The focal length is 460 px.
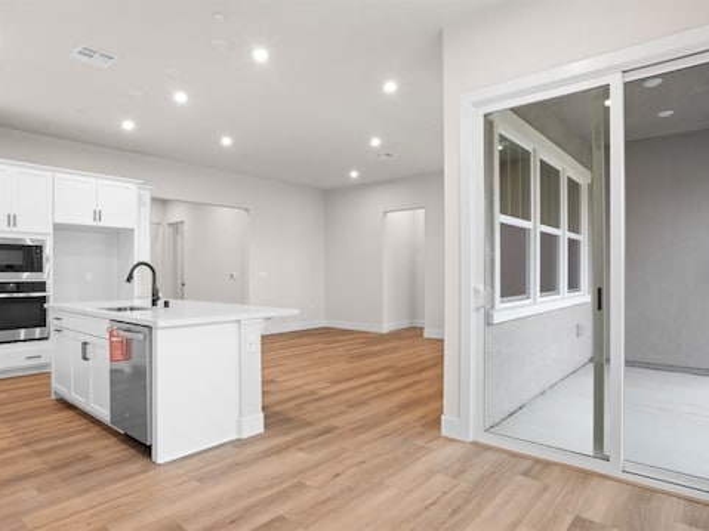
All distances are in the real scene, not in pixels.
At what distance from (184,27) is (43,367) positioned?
13.6 ft

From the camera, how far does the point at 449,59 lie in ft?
10.1

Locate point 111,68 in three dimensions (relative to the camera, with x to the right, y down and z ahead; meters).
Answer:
(-1.98, -1.61, 3.74)

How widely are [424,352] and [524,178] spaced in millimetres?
3466

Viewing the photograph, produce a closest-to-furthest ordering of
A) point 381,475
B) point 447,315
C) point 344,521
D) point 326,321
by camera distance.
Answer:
point 344,521, point 381,475, point 447,315, point 326,321

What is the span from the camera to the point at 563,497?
7.39ft

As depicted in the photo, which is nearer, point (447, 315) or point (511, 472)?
point (511, 472)

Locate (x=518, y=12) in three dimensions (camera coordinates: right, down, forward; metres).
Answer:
(1.00, -1.54, 2.79)

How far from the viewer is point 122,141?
5.78 m

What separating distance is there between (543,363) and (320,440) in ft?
6.20

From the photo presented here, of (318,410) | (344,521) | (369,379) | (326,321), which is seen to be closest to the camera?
(344,521)

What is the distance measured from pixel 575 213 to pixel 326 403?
2427mm

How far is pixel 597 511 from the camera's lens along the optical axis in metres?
2.12

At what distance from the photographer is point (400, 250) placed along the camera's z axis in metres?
9.03

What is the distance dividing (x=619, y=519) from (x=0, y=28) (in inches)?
183

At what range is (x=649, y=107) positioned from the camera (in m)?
2.91

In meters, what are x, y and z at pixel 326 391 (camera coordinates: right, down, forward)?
(-0.26, 1.17, 4.26)

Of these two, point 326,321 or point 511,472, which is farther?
point 326,321

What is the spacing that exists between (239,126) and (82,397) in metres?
3.23

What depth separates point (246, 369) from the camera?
3073 mm

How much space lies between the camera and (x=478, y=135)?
2997mm

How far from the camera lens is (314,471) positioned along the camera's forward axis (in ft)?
8.39

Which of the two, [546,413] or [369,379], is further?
[369,379]
